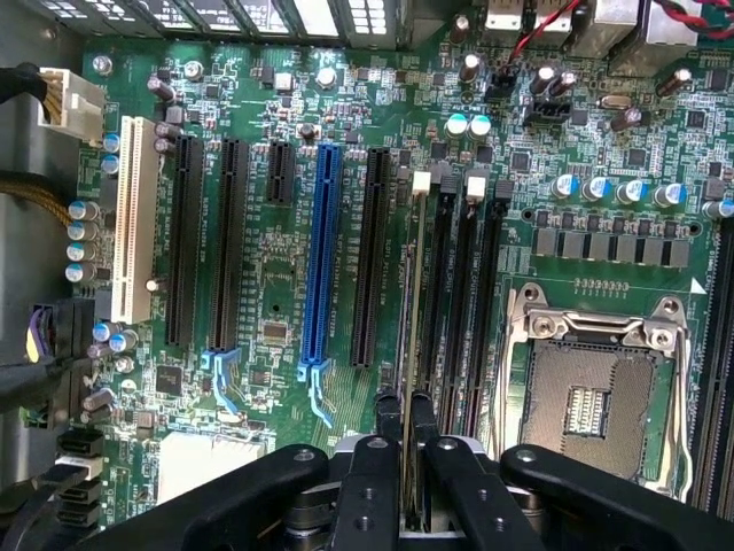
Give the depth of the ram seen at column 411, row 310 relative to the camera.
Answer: Around 7 in.
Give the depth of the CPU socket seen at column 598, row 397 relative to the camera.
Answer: Around 7 in.
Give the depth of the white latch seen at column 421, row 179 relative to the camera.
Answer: Around 7 in.
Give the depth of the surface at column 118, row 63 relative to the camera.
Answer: Around 8 in.
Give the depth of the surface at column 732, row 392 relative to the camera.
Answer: Around 7 in.
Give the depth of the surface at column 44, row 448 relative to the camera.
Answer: Around 8 in.
